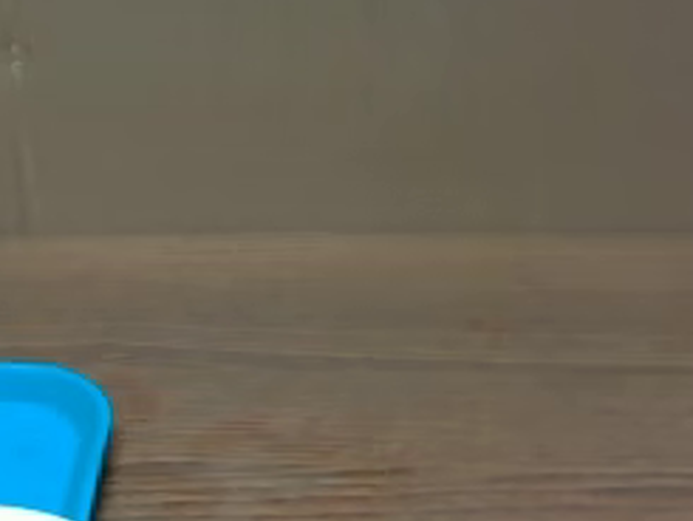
What is the depth value of the surface at column 219, row 281? 568mm
Give an estimate of the distance between the surface at column 185, row 482 and the surface at column 637, row 77. 397mm
What's the range from the camera to the surface at column 470, row 12? 597mm
Work out how far the surface at column 465, row 202 is from the camera's viewpoint. 647mm
